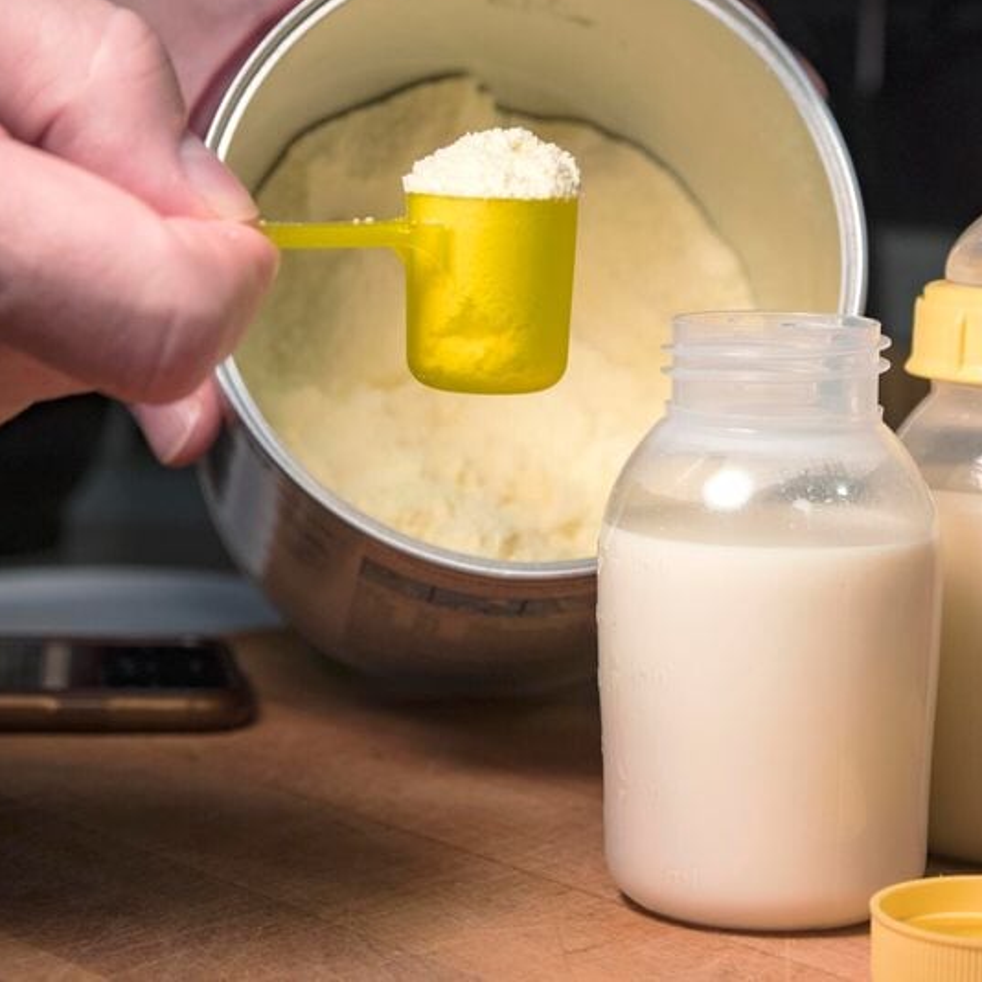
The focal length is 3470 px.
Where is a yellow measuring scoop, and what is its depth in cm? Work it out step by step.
Location: (473, 284)
Edges: (262, 225), (567, 330)
Size in pixels = √((567 - 262)² + (330 - 225)²) = 323 px
Real size ≈ 6.0 cm
Depth = focal length · real size / size in pixels = 3470 · 6.0 / 323 = 64.5 cm
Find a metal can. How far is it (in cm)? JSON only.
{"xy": [561, 68], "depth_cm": 78.8}
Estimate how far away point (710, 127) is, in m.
0.778
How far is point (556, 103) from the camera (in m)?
0.796
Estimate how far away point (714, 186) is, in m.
0.787
